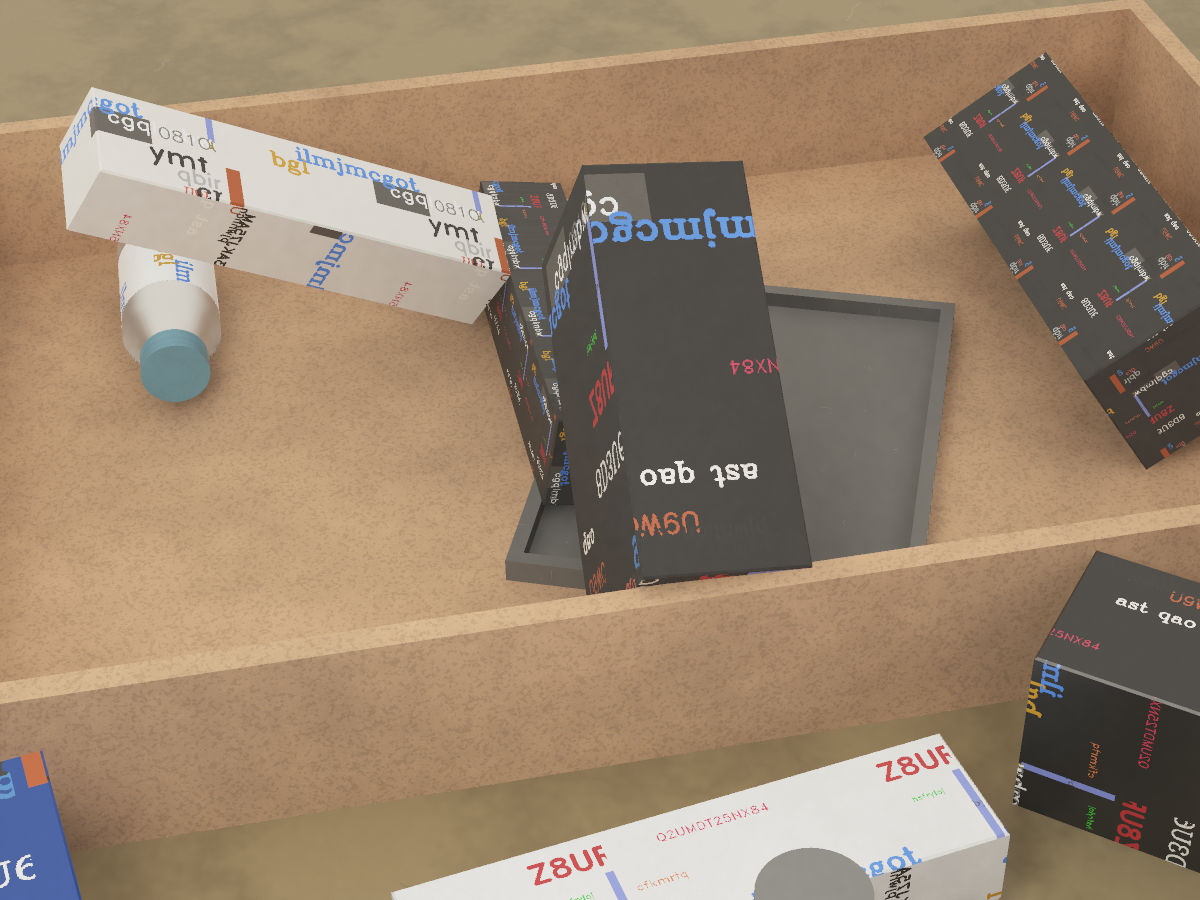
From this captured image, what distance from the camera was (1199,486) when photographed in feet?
2.985

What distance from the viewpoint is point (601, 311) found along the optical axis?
2.570 feet

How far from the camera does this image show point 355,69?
122.0cm

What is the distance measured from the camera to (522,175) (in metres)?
1.087

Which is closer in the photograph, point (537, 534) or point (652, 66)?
point (537, 534)

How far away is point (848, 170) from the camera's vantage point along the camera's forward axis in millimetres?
1119

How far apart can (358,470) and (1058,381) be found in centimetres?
31.5

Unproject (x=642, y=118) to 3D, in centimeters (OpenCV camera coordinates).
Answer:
(2.1, -16.6, 108.2)

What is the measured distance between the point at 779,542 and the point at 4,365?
0.413 meters

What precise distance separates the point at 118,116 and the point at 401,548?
0.684 ft

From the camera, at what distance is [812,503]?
900mm

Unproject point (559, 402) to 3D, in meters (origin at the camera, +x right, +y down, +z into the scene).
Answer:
(-0.016, -0.019, 0.876)

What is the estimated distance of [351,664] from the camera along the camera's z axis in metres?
0.736

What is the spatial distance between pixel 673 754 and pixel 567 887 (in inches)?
4.40

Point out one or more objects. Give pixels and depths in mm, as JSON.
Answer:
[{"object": "box", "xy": [278, 208], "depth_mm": 892}]

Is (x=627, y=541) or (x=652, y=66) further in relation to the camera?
(x=652, y=66)

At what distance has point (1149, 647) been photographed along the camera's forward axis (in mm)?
732

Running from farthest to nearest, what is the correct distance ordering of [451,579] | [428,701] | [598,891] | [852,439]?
1. [852,439]
2. [451,579]
3. [428,701]
4. [598,891]
